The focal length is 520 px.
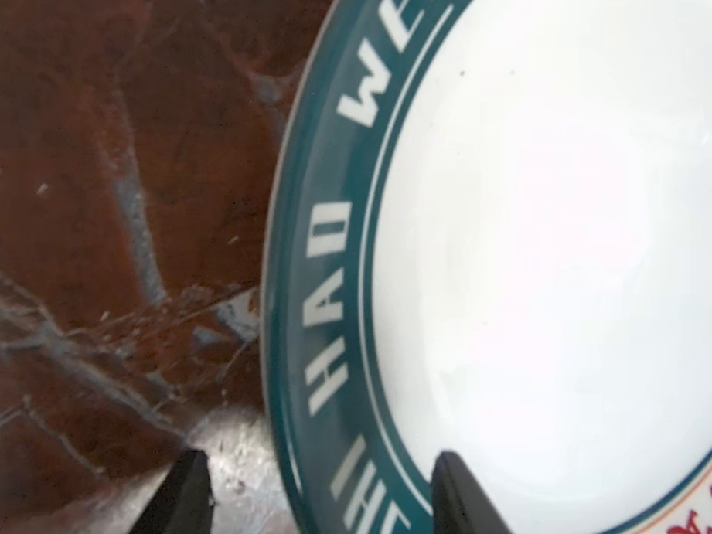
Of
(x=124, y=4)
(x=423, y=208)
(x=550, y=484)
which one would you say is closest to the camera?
(x=124, y=4)

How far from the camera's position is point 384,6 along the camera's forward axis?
78mm

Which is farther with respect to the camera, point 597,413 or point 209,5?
point 597,413

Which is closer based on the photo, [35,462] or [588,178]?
[35,462]

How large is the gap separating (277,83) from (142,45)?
25 mm

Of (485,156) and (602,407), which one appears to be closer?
(485,156)

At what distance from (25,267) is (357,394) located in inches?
2.45

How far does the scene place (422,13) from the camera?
0.09 metres

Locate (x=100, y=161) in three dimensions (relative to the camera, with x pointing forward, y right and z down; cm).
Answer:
(8.7, -4.5, -1.7)

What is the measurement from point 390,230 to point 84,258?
0.06 meters

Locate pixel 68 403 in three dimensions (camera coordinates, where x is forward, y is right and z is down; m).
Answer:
(0.096, -0.052, 0.023)

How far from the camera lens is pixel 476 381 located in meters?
0.12

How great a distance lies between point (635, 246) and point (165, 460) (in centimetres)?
11.9

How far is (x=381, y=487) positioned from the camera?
109mm

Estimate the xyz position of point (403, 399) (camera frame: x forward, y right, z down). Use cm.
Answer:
(11.3, 1.0, 2.5)

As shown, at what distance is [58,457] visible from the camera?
98 mm

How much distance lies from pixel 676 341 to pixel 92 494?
0.15 metres

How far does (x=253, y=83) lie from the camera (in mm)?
94

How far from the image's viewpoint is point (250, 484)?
0.382ft

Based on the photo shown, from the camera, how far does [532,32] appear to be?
10.4cm

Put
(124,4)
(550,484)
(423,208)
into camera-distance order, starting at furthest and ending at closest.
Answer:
(550,484) > (423,208) > (124,4)

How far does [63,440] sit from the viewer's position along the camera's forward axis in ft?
0.32

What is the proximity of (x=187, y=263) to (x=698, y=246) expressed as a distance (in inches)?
5.23
